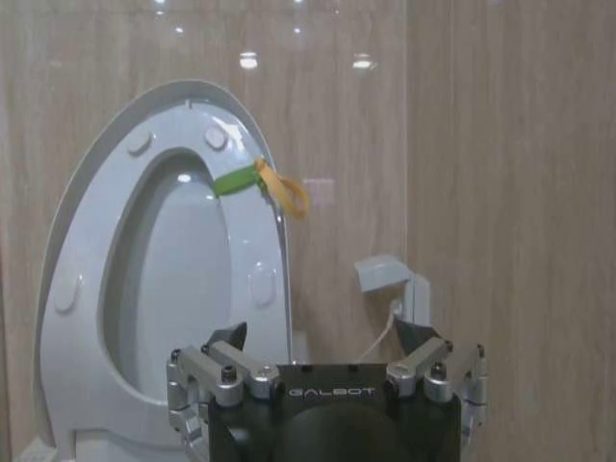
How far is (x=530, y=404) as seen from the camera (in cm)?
35.1

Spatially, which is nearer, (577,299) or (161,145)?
(577,299)

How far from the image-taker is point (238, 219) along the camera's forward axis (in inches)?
19.09

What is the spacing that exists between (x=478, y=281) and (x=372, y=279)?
25.3cm

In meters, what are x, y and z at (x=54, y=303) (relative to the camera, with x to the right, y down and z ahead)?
(-0.383, 0.078, 0.452)

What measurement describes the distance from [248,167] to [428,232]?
39.6 cm

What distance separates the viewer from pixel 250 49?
0.789 metres

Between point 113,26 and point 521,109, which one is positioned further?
point 113,26

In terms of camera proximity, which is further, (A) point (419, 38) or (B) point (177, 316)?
(A) point (419, 38)

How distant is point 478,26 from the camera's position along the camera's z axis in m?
0.464

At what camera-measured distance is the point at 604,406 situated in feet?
0.865

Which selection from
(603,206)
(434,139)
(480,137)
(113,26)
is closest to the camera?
(603,206)

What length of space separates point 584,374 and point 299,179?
627mm

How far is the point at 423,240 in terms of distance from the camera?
68.4 cm

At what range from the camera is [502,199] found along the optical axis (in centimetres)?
40.5

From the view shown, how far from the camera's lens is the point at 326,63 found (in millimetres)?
797

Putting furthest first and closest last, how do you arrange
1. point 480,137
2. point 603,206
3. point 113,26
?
point 113,26, point 480,137, point 603,206

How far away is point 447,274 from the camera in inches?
22.48

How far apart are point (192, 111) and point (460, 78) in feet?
1.533

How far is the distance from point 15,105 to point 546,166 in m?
1.103

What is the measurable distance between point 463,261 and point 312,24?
0.578 metres

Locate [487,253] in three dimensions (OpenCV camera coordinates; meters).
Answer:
(0.253, 0.021, 0.439)

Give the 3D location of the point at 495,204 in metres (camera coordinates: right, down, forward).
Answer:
(0.254, -0.030, 0.421)
